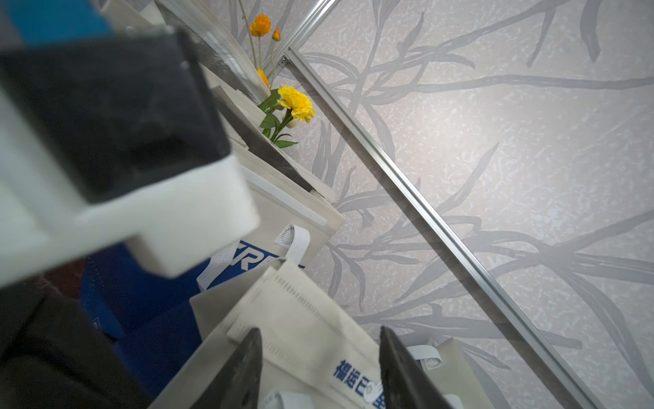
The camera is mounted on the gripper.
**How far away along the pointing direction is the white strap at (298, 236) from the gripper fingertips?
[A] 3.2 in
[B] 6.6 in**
B

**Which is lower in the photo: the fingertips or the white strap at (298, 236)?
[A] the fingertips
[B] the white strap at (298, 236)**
A

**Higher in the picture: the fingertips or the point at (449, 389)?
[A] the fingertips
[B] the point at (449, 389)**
A

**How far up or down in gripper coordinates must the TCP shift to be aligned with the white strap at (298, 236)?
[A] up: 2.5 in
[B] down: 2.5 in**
B

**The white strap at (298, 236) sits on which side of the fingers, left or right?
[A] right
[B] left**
B

